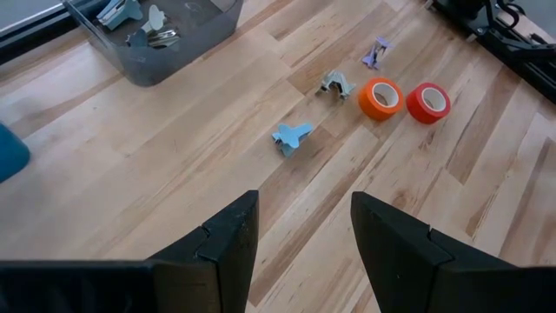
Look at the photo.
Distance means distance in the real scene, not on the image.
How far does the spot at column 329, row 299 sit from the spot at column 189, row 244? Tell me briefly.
0.307 meters
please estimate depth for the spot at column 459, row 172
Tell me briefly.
About 0.434 meters from the camera.
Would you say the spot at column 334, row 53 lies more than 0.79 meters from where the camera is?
No.
